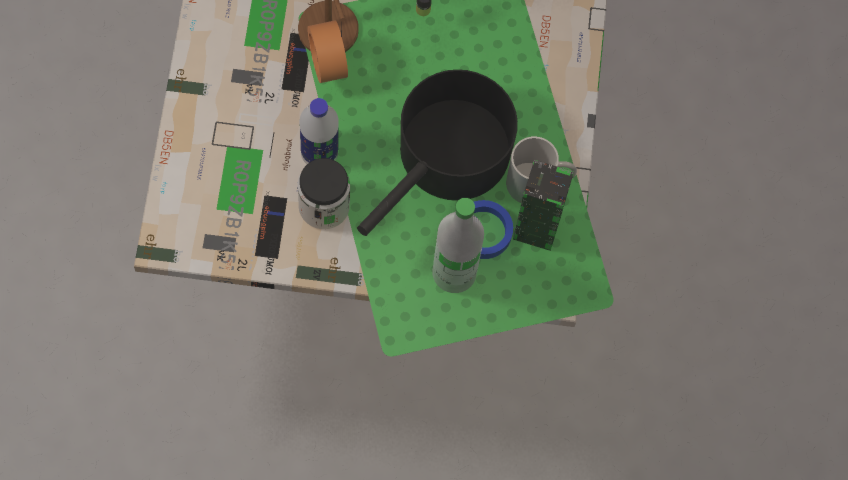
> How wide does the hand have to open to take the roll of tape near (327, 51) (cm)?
~5 centimetres.
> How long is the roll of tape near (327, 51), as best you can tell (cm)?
~10 centimetres.
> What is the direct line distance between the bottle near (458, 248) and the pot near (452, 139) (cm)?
~34 centimetres.
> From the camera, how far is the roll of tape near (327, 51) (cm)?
~340 centimetres.
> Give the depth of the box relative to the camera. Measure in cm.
~327 centimetres.
